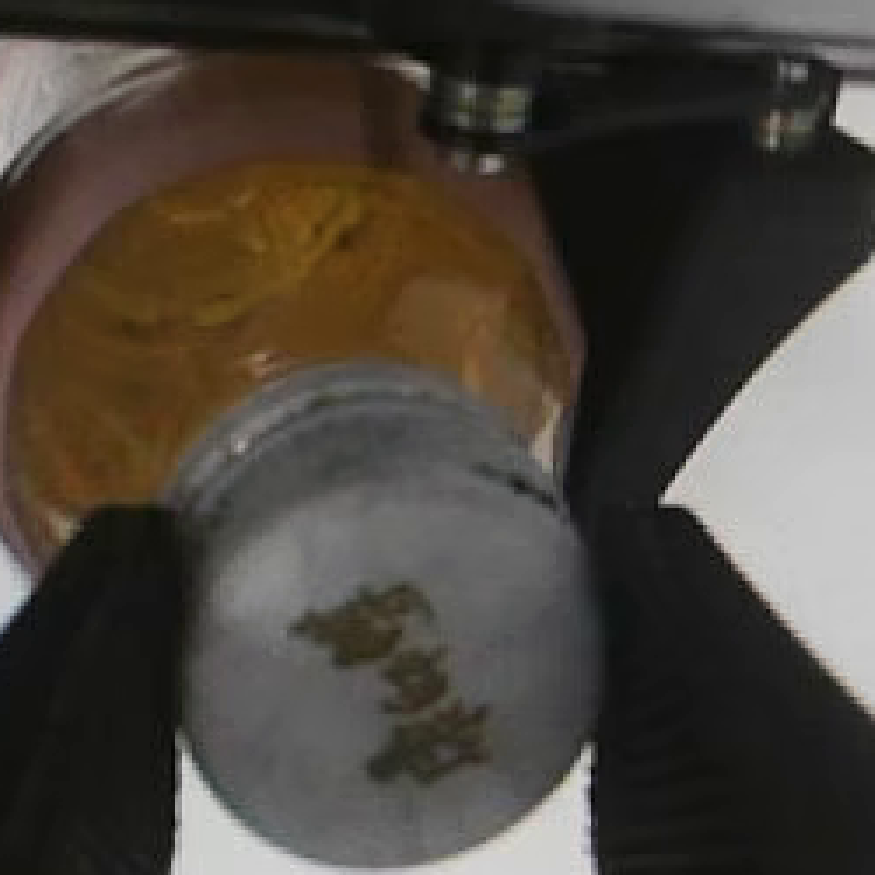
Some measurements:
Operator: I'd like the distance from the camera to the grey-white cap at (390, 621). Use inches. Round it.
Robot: approximately 4 in
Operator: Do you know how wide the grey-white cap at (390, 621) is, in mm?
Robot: approximately 26 mm
